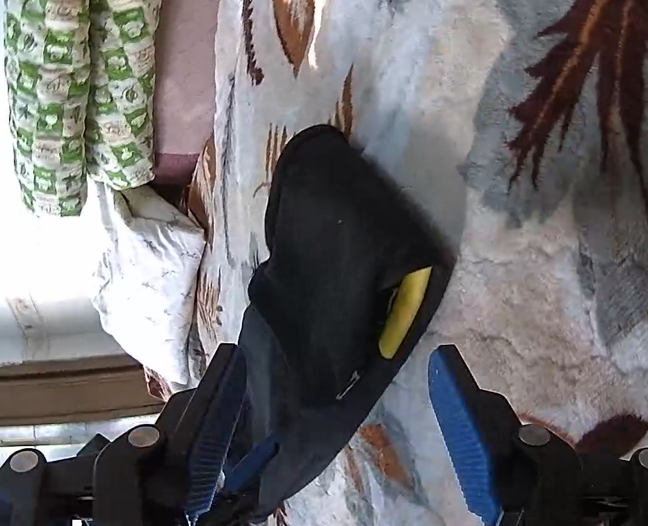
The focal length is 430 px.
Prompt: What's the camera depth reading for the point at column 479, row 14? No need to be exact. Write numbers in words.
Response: one hundred twenty-one millimetres

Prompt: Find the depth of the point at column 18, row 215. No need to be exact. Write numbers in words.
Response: nine hundred twenty-eight millimetres

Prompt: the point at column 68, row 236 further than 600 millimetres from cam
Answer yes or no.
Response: yes

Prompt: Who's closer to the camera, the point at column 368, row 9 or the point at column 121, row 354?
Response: the point at column 368, row 9

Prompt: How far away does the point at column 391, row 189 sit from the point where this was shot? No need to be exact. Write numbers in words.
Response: one hundred eighty millimetres

